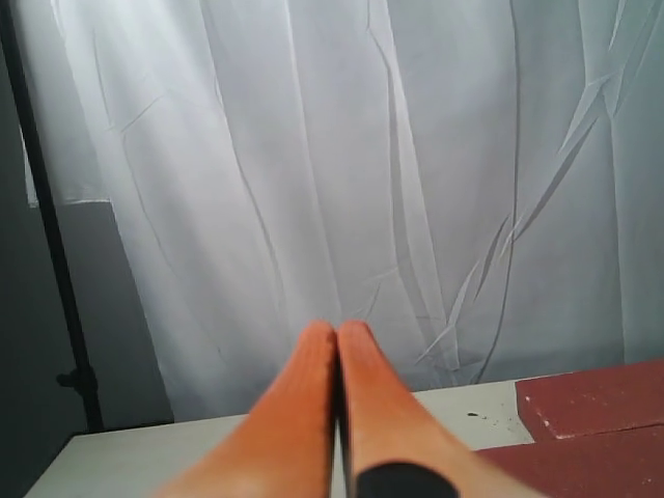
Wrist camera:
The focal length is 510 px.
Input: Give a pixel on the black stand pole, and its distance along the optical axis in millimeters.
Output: 55,240, 740 millimeters
